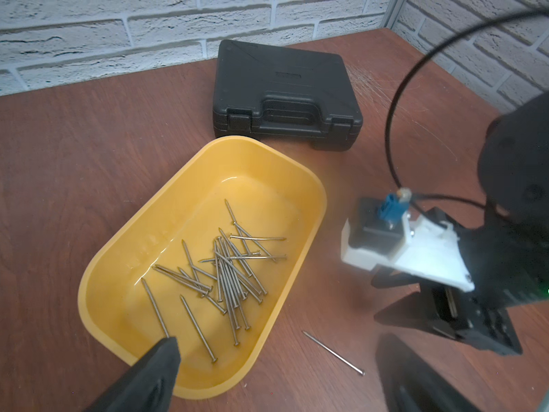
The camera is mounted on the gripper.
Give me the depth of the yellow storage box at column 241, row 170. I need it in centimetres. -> Roughly 34.2 centimetres from the viewpoint.
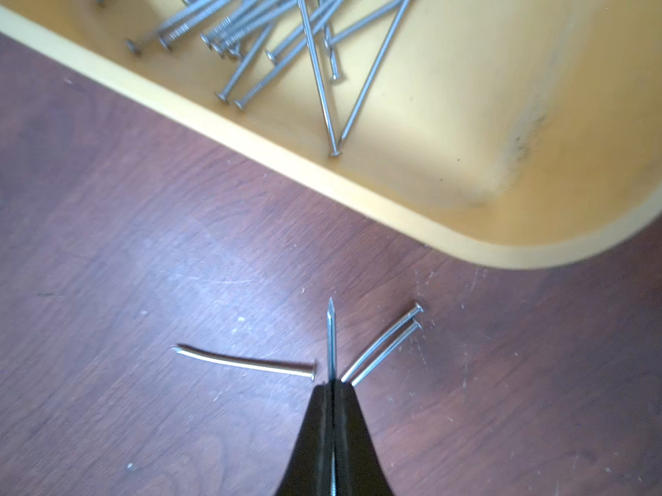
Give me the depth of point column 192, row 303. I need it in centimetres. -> Roughly 14.2 centimetres from the viewpoint.
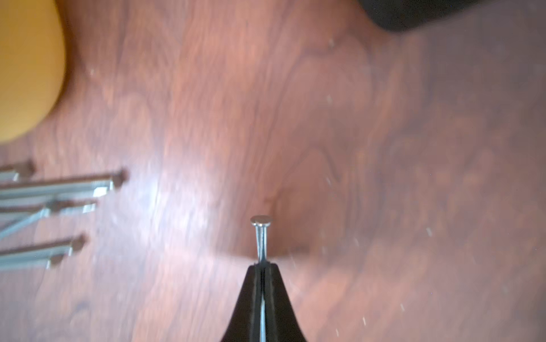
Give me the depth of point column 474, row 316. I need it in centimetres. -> Roughly 11.7 centimetres from the viewpoint.
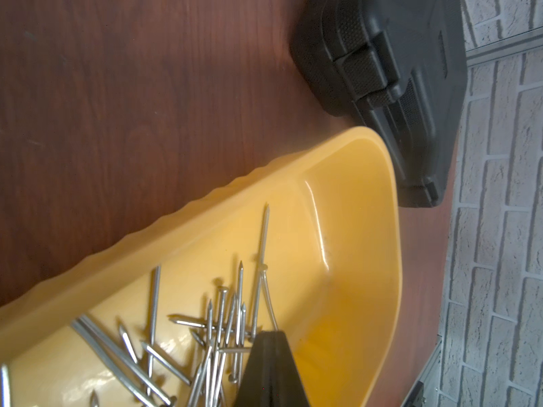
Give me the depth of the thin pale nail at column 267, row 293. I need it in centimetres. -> Roughly 16.6 centimetres from the viewpoint.
